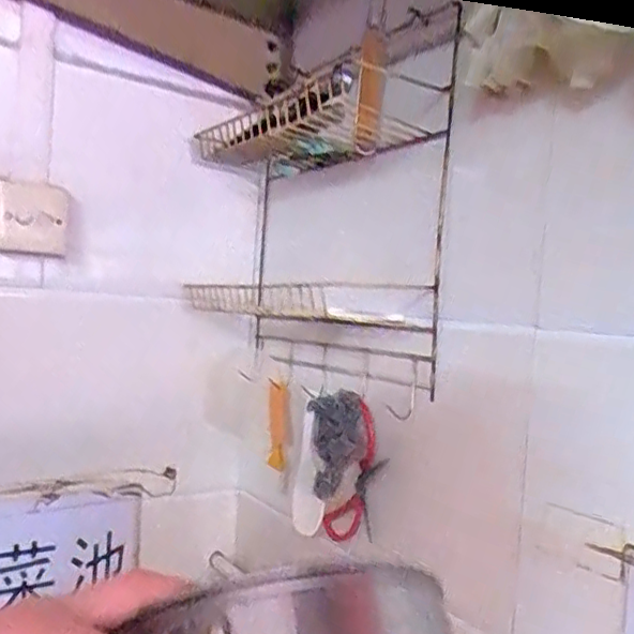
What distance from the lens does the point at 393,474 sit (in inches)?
29.90

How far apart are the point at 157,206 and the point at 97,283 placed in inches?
5.84

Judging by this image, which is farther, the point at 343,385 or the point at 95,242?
the point at 95,242

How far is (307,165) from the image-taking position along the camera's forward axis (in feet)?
3.12

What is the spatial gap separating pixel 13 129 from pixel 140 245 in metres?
0.23

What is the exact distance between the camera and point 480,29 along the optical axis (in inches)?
24.20

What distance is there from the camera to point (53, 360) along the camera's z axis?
111.4 cm

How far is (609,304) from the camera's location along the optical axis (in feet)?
1.66

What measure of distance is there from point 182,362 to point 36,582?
372mm

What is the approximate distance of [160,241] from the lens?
3.220 feet

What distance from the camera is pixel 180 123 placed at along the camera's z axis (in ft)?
3.36

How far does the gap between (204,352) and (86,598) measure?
382 mm

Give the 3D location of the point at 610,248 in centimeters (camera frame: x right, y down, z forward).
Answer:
(18.9, -4.4, 42.3)

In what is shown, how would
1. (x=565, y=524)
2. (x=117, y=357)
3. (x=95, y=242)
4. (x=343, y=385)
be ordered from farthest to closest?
1. (x=117, y=357)
2. (x=95, y=242)
3. (x=343, y=385)
4. (x=565, y=524)

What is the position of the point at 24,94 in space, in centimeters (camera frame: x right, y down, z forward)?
(-40.3, -30.6, 91.1)

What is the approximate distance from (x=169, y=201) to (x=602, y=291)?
0.68 meters

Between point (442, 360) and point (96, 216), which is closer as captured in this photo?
point (442, 360)

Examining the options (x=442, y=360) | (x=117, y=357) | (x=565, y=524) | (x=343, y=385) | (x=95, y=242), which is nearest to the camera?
(x=565, y=524)

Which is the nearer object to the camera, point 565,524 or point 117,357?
point 565,524

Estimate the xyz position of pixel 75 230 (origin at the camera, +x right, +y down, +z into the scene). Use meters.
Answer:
(-0.338, -0.120, 0.922)

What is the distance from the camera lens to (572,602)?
21.93 inches

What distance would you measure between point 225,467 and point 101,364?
0.898ft

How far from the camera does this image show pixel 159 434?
1102 mm
